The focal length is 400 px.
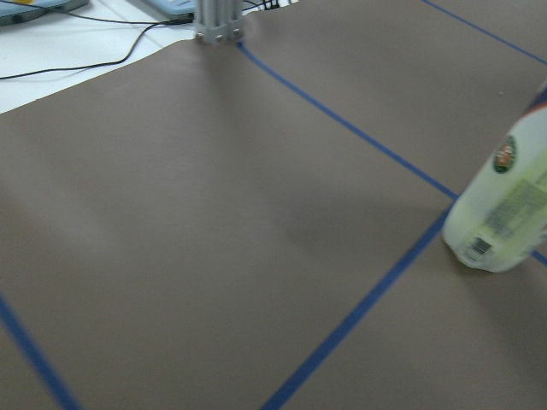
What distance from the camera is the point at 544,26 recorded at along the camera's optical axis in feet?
2.302

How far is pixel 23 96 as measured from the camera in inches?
20.69

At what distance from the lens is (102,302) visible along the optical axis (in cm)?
35.2

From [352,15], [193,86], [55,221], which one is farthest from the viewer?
[352,15]

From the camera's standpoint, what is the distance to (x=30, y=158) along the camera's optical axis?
0.424 metres

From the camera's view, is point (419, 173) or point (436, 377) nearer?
point (436, 377)

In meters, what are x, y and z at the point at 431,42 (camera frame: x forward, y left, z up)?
(0.631, -0.251, 0.262)

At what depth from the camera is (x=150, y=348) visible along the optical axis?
0.337m

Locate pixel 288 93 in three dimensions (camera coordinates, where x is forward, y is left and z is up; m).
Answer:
(0.526, -0.020, 0.150)

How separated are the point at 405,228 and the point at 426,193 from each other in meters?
0.061

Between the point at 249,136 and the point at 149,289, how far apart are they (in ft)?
0.706

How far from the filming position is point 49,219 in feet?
1.276

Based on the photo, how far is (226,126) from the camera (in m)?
0.482

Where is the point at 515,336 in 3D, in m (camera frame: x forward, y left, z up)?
(0.380, -0.233, -0.126)

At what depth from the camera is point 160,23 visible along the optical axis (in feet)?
2.112

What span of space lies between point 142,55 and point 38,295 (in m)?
0.385

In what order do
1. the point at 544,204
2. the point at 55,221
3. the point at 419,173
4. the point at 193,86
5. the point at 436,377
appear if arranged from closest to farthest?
the point at 544,204 < the point at 436,377 < the point at 55,221 < the point at 419,173 < the point at 193,86

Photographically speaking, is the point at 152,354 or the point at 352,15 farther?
the point at 352,15

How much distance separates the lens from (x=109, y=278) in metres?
0.365

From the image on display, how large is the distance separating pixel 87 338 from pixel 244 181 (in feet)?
0.706

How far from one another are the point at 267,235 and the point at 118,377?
0.602 feet

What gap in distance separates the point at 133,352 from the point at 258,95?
0.340 m
